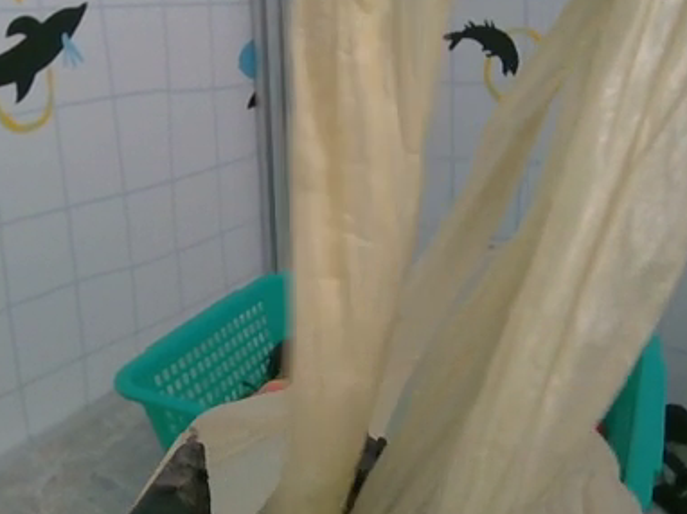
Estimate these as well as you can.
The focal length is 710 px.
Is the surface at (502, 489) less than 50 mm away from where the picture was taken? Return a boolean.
False
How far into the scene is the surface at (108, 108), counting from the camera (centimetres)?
Approximately 66.3 cm.
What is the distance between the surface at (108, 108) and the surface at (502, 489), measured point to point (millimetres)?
Estimated: 661 mm.
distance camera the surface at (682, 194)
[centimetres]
7.2 cm from the camera.
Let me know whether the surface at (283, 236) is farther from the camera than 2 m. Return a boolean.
False
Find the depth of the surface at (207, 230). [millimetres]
820 mm.
